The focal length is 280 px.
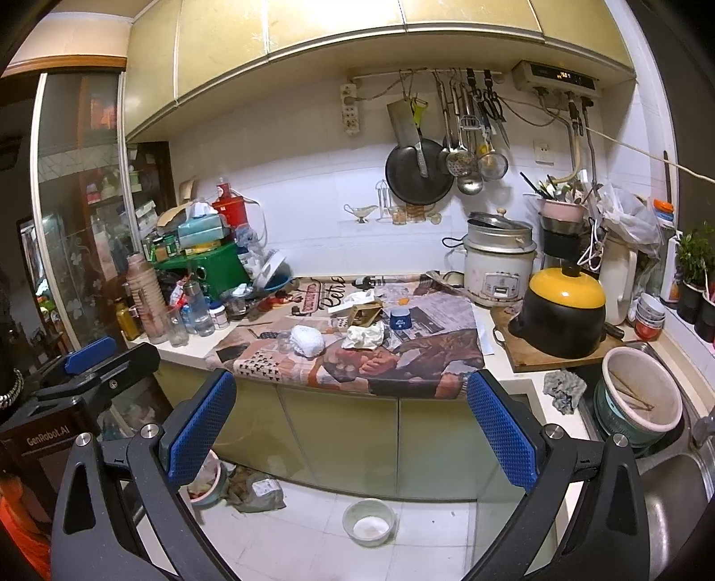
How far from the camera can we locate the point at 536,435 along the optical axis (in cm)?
6.6

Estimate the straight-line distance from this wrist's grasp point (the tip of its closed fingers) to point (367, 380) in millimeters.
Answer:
500

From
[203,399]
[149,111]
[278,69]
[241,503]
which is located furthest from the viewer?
[241,503]

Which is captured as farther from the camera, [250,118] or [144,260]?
[250,118]

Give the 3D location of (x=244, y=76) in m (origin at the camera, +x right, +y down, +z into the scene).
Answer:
(-0.336, -0.705, 0.630)

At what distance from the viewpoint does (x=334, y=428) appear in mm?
747

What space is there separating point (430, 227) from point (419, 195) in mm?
142

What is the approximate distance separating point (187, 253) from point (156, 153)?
701mm

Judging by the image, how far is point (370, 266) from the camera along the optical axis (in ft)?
3.636

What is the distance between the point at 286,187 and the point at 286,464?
114.0cm

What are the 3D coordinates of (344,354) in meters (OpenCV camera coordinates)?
(-0.011, 0.153, 0.704)

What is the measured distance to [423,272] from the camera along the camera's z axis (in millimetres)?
1062

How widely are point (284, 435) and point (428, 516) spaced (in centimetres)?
70.2

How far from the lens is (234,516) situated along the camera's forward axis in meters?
0.865

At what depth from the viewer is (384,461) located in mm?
774

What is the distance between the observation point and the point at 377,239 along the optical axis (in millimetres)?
1058

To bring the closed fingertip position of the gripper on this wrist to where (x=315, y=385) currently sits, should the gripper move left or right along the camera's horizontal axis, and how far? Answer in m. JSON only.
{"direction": "left", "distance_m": 0.083}

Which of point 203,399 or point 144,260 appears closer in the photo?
point 203,399

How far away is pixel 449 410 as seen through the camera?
0.610 m

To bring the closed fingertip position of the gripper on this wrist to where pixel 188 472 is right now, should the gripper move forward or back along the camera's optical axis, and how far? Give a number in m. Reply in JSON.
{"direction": "back", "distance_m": 0.062}

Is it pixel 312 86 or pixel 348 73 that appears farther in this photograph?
pixel 312 86

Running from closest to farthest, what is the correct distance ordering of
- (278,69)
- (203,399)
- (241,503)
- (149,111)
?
(203,399)
(278,69)
(149,111)
(241,503)

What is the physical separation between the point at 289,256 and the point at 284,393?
2.107 ft

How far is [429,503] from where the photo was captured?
0.890m

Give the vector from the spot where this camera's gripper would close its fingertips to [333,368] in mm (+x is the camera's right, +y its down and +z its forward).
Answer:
(-39, 141, 526)

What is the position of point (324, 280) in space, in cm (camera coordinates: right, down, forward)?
(-10.6, -6.2, 116.6)

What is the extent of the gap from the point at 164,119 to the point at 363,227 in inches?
38.46
